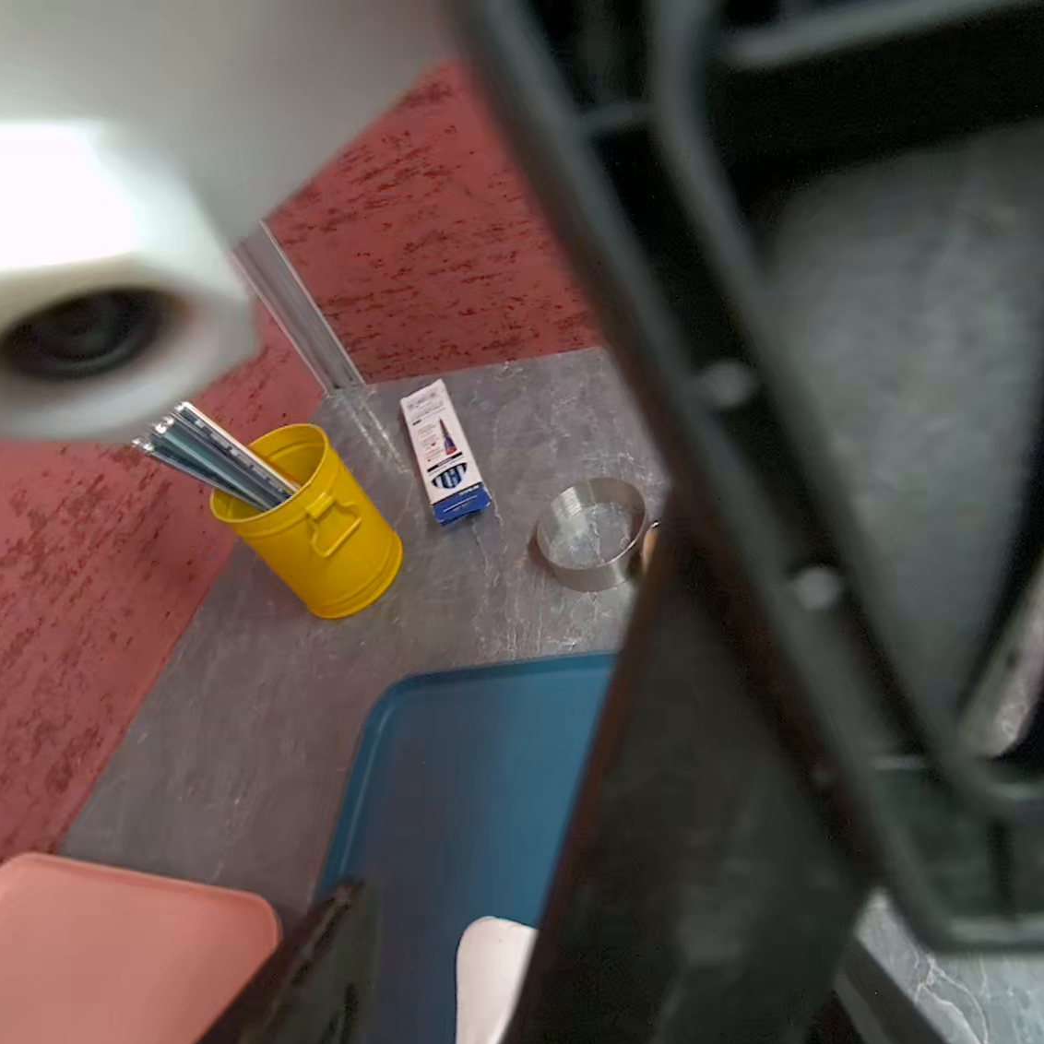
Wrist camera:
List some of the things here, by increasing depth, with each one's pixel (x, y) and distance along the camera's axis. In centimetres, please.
yellow bucket: [327, 542], 44.8 cm
metal ring: [564, 512], 49.5 cm
white and blue box: [455, 488], 52.8 cm

